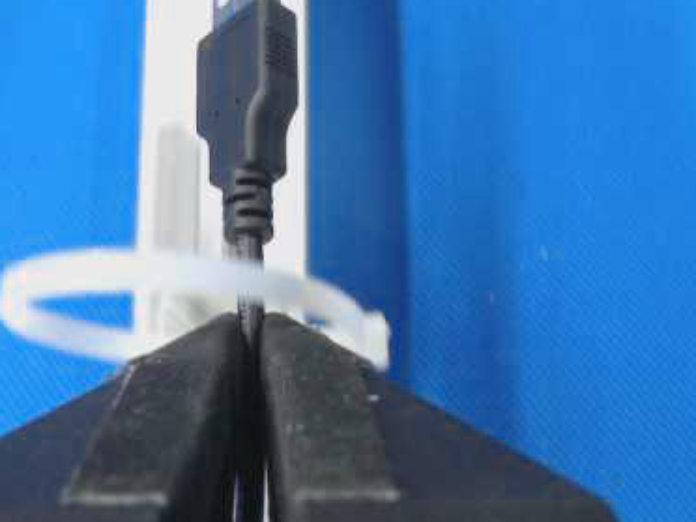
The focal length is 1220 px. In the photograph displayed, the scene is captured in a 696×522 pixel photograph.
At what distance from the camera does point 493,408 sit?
0.23 metres

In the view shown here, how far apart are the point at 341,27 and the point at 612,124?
0.06m

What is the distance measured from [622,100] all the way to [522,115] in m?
0.02

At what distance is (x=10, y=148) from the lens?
233 millimetres

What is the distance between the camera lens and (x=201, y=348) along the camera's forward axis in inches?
5.22

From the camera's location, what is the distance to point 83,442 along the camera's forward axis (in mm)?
95

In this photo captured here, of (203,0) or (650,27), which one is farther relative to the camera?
(650,27)

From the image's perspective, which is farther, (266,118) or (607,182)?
(607,182)

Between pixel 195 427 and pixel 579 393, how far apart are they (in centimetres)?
14.0

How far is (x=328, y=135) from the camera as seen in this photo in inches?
9.64

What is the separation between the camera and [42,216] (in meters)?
0.23

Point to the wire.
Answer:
(251, 83)

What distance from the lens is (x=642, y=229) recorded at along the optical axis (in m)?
0.24

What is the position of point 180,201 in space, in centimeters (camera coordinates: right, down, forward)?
(-3.0, -1.1, 21.6)

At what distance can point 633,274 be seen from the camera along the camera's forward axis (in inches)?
9.44

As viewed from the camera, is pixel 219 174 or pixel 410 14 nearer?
pixel 219 174

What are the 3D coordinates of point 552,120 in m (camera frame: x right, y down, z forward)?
(0.041, -0.028, 0.251)

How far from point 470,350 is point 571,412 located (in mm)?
22
